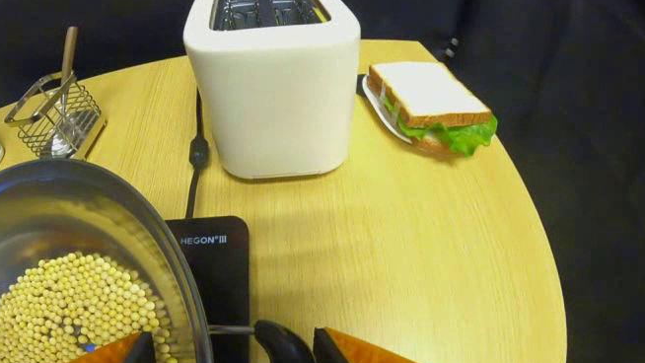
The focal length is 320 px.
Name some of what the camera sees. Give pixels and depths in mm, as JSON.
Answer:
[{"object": "boxy cream-white toaster", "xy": [272, 85], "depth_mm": 195}, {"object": "white-bread sandwich", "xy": [430, 103], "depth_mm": 302}, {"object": "flat black induction cooktop", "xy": [218, 253], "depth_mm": 202}]

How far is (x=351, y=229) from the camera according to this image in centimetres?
27.1

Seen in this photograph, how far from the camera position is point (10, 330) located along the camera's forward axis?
12.1cm

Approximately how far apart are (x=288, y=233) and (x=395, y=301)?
111 mm

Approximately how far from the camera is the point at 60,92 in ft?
0.86

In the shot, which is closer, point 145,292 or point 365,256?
point 145,292

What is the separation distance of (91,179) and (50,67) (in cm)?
63.3

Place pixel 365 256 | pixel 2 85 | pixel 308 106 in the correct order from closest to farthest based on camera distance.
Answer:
pixel 308 106 < pixel 365 256 < pixel 2 85

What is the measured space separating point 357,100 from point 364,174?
126 mm

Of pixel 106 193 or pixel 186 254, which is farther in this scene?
pixel 186 254

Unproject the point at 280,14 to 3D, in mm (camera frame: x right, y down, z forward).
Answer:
(-29, -188, 276)

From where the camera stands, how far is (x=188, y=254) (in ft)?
0.66

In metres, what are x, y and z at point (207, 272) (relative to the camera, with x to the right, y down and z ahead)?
(-0.074, 0.069, 0.192)

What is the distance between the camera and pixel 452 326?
0.22 meters

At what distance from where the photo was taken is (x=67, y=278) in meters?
0.16

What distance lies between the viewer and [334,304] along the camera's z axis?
9.00 inches

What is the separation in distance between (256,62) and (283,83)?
0.081 feet

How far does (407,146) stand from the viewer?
1.091ft
